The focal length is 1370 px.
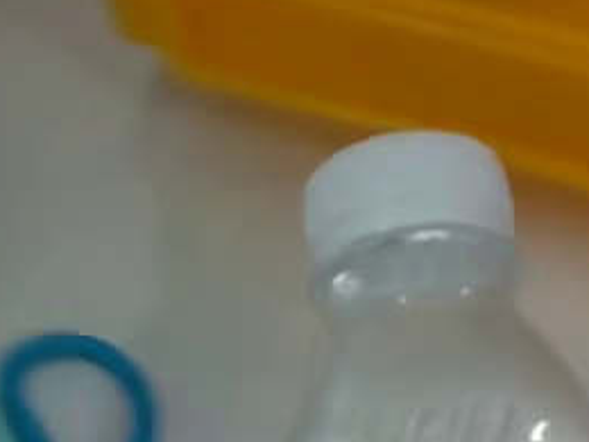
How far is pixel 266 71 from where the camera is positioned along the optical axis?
0.808ft

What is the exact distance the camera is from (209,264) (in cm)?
26.4

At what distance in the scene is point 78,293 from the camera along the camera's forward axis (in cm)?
26.1

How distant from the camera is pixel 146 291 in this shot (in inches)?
10.30

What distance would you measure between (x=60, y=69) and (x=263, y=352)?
0.249 ft

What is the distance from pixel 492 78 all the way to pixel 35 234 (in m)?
0.10

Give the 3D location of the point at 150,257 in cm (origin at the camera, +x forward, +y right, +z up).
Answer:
(26.5, -2.8, -0.7)

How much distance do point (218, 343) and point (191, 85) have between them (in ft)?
0.19

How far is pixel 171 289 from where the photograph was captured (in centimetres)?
26.2

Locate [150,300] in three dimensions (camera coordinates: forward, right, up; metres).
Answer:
(0.261, -0.027, -0.015)

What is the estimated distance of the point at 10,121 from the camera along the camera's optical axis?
278 millimetres

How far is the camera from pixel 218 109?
27.9cm

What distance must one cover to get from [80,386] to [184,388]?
0.02 meters

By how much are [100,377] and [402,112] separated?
0.241 ft

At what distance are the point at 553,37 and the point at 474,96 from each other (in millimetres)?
20

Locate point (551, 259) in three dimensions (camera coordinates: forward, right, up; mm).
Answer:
(264, 48, -7)

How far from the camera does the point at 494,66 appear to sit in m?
0.22

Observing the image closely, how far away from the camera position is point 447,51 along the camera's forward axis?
8.77 inches
